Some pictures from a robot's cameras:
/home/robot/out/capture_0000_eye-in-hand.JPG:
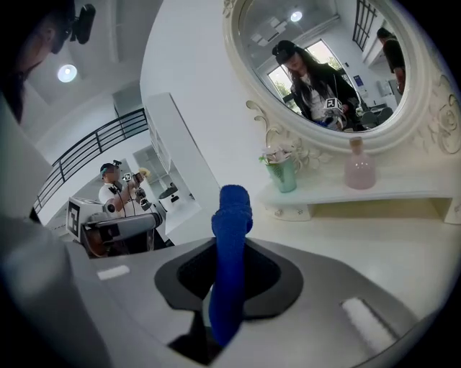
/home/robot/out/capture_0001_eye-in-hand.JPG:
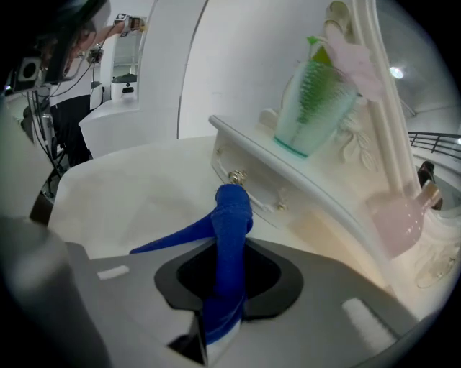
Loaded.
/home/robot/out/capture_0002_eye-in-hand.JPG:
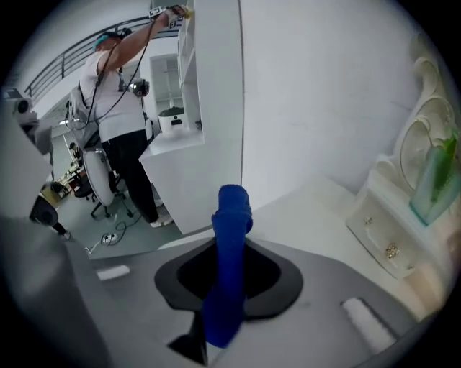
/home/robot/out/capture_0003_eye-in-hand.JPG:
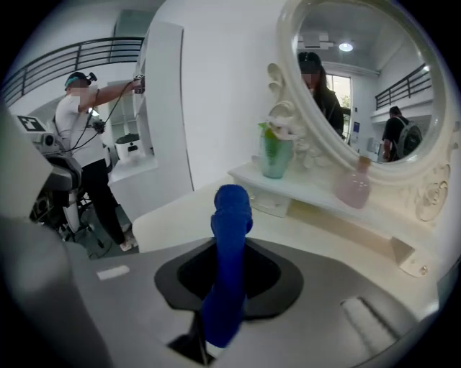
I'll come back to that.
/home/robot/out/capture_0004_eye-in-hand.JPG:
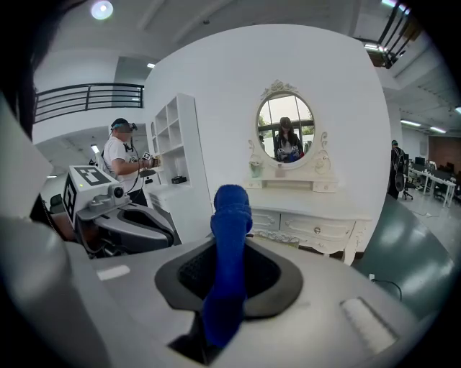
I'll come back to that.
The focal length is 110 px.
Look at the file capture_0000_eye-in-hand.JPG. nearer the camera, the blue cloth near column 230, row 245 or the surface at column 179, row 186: The blue cloth near column 230, row 245.
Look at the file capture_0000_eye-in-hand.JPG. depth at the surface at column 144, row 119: 2300 millimeters.
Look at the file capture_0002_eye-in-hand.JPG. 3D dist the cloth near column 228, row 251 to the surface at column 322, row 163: 375 millimeters.
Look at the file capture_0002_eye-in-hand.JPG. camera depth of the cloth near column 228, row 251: 78 millimeters.
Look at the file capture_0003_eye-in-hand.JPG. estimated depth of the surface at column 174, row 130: 688 millimeters.
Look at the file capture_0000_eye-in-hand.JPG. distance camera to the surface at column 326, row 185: 238 millimeters.
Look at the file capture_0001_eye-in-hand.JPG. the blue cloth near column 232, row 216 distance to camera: 91 millimeters.
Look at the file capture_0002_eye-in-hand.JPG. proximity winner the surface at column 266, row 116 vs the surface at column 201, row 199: The surface at column 266, row 116.
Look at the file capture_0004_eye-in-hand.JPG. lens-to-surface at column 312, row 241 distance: 473 millimeters.
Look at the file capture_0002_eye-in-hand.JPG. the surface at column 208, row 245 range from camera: 84 millimeters.
